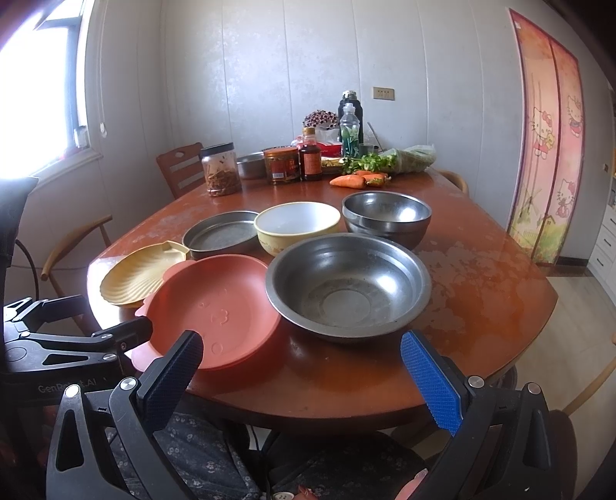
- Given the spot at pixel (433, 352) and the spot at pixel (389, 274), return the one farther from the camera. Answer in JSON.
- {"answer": "spot at pixel (389, 274)"}
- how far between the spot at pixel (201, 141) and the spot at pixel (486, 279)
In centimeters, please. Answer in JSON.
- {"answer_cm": 164.5}
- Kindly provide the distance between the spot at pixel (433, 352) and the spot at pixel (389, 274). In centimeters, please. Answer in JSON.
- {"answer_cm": 16.2}
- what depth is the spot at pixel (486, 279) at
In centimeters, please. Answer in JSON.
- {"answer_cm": 23.9}
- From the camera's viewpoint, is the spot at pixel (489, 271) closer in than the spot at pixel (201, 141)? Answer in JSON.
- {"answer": true}
